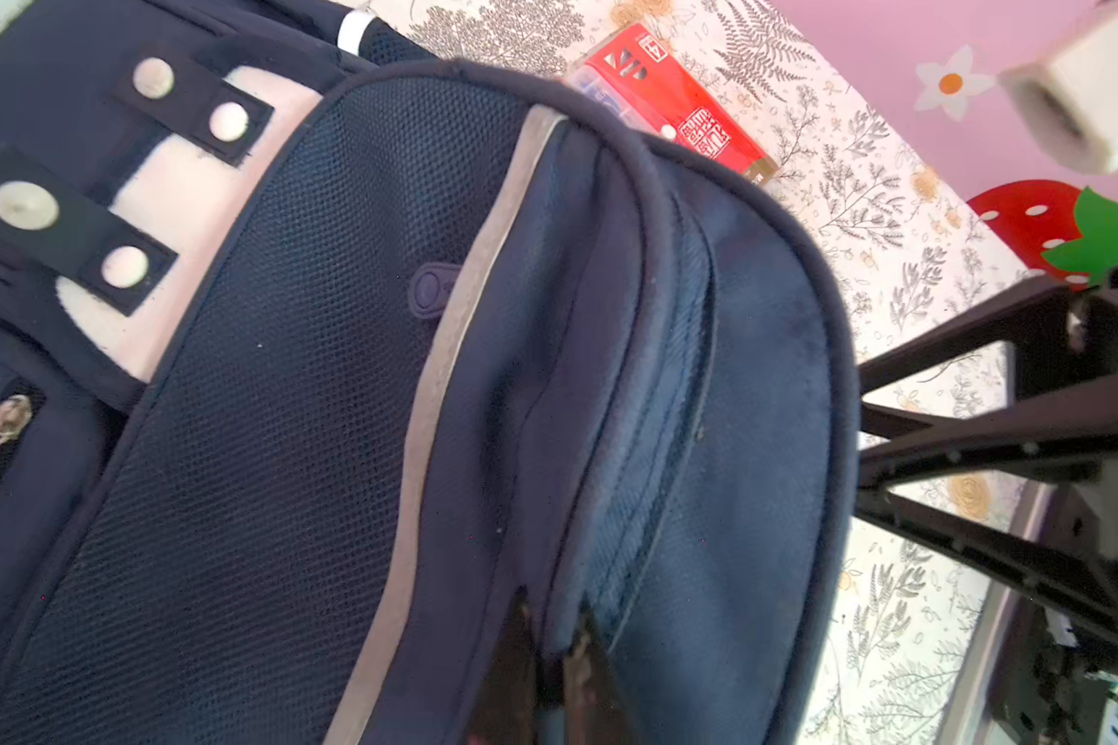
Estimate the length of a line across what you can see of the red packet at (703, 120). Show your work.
Actual size ≈ 17.2 cm
Opposite edges: (594, 47), (773, 168)
Apparent size = √((773 - 594)² + (168 - 47)²) = 216 px
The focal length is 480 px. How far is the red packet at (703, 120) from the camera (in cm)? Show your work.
Depth = focal length × actual size / apparent size = 480 × 17.2 / 216 = 38.2 cm
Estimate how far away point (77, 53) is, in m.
0.20
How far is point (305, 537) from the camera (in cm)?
14.6
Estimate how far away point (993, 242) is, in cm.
45.3
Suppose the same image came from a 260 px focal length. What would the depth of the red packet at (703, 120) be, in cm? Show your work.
Depth = focal length × actual size / apparent size = 260 × 17.2 / 216 = 20.7 cm
